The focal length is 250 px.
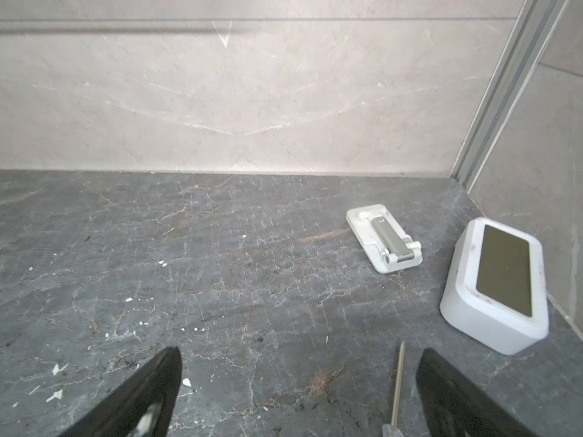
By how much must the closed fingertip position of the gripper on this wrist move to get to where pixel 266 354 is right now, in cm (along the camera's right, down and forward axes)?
(-2.7, 7.1, 14.0)

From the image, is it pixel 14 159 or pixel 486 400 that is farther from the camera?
pixel 14 159

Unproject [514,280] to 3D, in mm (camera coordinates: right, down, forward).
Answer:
(217, 57, 228)

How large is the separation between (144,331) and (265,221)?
187 mm

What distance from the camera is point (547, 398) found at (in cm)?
19.9

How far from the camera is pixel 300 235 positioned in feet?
1.132

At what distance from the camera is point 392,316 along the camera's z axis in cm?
25.6

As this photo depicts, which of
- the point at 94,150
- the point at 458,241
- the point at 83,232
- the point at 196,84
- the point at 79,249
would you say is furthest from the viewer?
the point at 94,150

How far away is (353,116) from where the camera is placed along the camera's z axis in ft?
1.405

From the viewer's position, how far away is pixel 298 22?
357 millimetres

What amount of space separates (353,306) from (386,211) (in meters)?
0.145

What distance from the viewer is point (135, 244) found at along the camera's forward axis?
1.122 feet

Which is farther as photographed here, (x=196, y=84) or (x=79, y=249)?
(x=196, y=84)

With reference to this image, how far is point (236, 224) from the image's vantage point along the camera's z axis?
1.198 feet

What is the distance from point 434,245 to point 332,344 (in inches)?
7.67

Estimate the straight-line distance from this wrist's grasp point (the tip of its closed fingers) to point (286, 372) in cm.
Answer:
15.2

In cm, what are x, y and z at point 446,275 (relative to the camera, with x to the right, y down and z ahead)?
(19.0, 6.6, 29.0)

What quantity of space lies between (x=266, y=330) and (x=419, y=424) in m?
0.149

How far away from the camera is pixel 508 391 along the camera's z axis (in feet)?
0.670

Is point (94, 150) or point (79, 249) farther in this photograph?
point (94, 150)

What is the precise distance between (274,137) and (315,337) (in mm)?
338

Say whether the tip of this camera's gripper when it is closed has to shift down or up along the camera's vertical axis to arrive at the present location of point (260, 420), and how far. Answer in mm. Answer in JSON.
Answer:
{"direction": "down", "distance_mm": 103}

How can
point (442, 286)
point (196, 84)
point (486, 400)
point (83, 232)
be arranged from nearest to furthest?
point (486, 400), point (442, 286), point (83, 232), point (196, 84)

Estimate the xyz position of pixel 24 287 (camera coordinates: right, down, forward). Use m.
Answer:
(-0.312, 0.075, 0.300)

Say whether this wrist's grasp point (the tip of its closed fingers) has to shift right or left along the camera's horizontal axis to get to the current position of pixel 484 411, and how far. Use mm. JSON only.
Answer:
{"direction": "right", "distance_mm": 50}

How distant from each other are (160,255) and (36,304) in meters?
0.128

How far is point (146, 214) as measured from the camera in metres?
0.386
